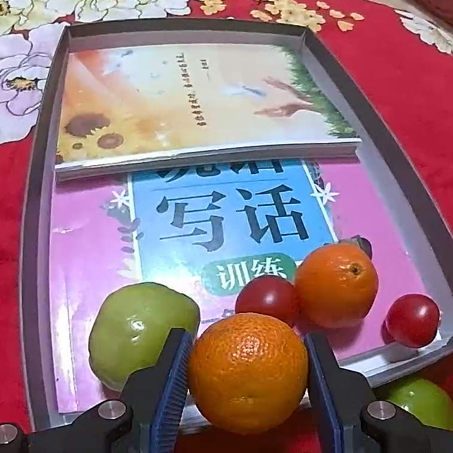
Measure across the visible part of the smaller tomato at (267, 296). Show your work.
True span ≈ 2.7 cm
Endpoints: (241, 290), (299, 304)
Span in pixels = √((299 - 241)² + (304 - 290)²) = 60 px
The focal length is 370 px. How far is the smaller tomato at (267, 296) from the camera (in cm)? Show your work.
Distance from the camera = focal length · true span / span in pixels = 370 · 2.7 / 60 = 16.7 cm
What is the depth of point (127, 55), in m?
0.263
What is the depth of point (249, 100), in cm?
25.8
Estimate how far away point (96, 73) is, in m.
0.245
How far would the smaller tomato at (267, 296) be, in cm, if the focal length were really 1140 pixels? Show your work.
Distance from the camera = focal length · true span / span in pixels = 1140 · 2.7 / 60 = 51.3 cm
